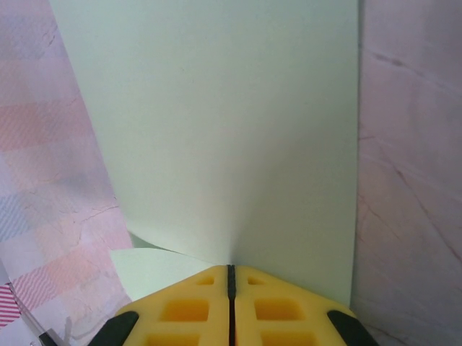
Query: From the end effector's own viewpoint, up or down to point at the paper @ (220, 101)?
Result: Up
